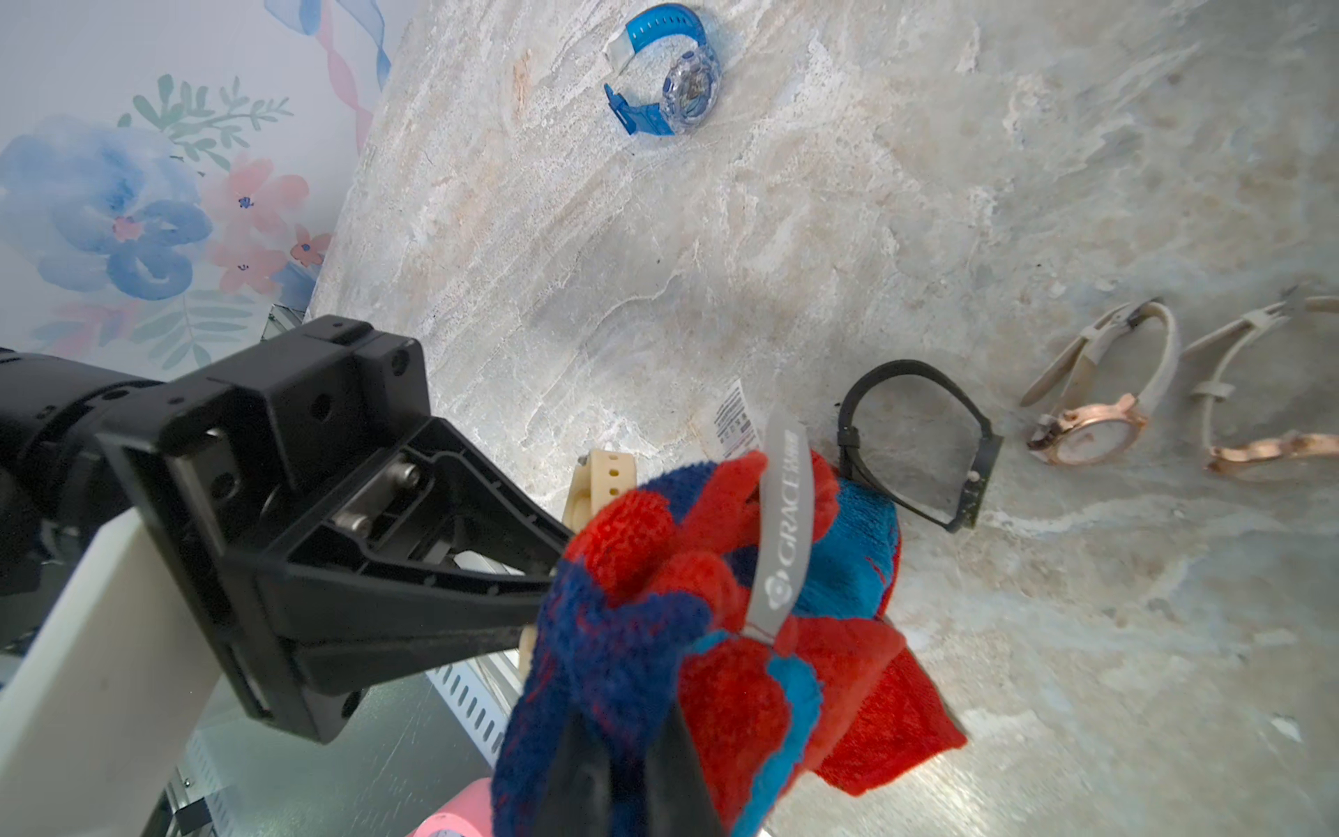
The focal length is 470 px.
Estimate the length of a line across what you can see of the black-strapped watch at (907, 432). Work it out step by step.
True size ≈ 7.4 cm
Opposite edges: (843, 399), (989, 474)
Size in the image = √((989 − 843)² + (474 − 399)²) = 164 px
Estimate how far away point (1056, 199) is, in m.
0.21
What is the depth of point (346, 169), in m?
0.56
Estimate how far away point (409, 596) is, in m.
0.12
